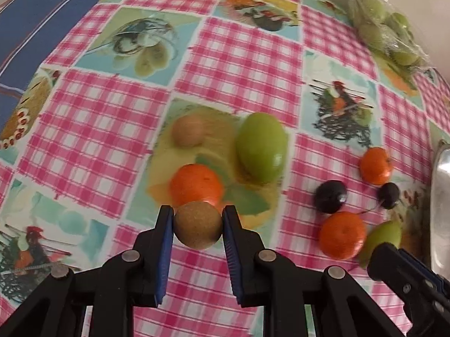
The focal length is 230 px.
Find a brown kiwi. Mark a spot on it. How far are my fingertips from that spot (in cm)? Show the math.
Where the fingertips would meet: pixel (195, 213), depth ~ 13.1 cm
Brown kiwi: pixel (197, 224), depth ~ 10.9 cm
Forward = object depth - fingertip depth = 10.9 - 13.1 = -2.2 cm
Right of the fingertips ~ 0.1 cm
Down from the fingertips ~ 0.0 cm
Straight-line distance = sqrt(forward**2 + right**2 + down**2) = sqrt((-2.2)**2 + 0.1**2 + 0.0**2) = 2.2 cm
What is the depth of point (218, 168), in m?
0.189
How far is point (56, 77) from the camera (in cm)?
21.6
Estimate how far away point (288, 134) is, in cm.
20.3
